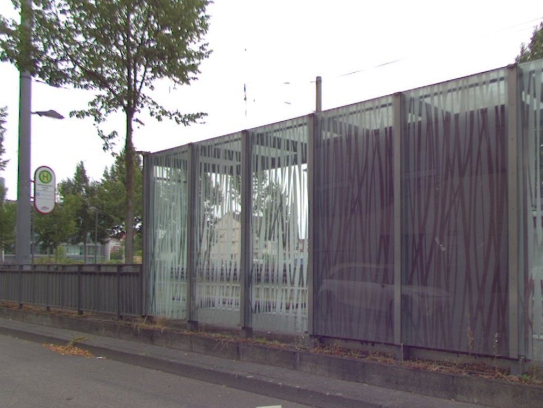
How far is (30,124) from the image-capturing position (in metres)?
14.1

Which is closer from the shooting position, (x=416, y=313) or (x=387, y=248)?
(x=416, y=313)

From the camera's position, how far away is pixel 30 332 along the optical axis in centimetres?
1037

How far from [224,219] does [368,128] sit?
8.24ft

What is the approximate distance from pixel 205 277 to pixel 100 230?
5506 cm

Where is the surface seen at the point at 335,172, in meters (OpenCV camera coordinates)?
(0.75, -0.35, 6.22)

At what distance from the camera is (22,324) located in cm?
1162

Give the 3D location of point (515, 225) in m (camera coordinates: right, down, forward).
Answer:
(2.19, 0.18, 4.66)

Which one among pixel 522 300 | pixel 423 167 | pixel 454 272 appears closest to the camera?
pixel 522 300

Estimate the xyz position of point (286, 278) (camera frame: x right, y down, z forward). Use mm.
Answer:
(193, 902, 6671)

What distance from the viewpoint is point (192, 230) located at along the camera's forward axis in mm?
7952

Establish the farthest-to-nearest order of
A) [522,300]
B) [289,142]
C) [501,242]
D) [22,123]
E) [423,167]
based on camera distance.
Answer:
[22,123] > [289,142] > [423,167] > [501,242] > [522,300]

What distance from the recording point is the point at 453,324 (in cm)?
496

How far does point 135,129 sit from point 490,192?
23.7 ft

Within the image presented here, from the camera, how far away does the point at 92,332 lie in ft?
31.0

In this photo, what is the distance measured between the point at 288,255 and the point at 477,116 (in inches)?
104

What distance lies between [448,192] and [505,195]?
0.57 meters

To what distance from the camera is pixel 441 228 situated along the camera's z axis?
518 centimetres

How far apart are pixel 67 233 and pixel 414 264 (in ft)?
122

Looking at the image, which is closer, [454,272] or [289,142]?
[454,272]

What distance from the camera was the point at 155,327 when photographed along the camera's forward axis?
329 inches

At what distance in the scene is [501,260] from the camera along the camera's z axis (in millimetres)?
4747

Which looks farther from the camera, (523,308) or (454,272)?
(454,272)
